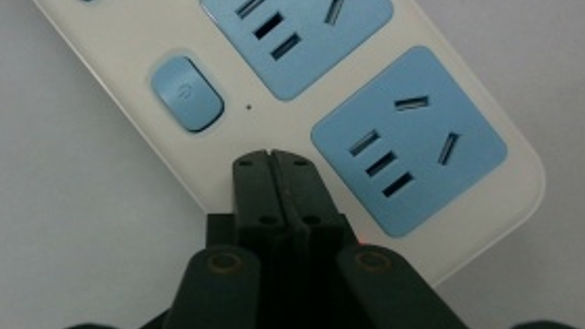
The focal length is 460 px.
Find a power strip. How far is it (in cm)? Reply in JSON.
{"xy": [135, 84], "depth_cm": 11.2}
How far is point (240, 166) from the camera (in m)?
0.099
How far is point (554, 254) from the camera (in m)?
0.134
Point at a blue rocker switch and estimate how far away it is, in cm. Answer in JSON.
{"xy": [187, 95], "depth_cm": 10.9}
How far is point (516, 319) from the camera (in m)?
0.137
